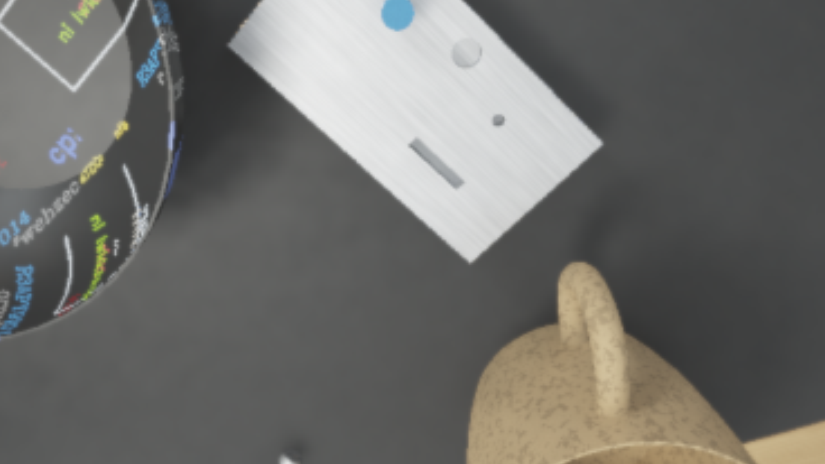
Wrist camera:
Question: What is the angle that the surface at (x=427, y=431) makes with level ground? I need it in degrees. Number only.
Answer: 0

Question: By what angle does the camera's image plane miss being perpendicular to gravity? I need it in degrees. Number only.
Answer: 23

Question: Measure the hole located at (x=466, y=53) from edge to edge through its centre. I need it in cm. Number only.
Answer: 1.0

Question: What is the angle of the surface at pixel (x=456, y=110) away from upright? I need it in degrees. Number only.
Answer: 90

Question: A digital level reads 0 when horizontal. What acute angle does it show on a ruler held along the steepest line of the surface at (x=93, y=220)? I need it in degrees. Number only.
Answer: 51

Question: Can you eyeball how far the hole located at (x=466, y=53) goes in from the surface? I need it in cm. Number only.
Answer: 0.4

